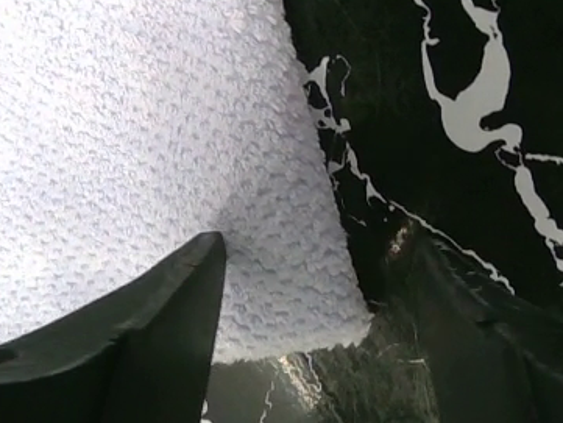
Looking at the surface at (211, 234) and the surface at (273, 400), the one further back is the surface at (273, 400).
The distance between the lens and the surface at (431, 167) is fifteen centimetres.
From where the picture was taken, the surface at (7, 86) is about seventeen centimetres away.
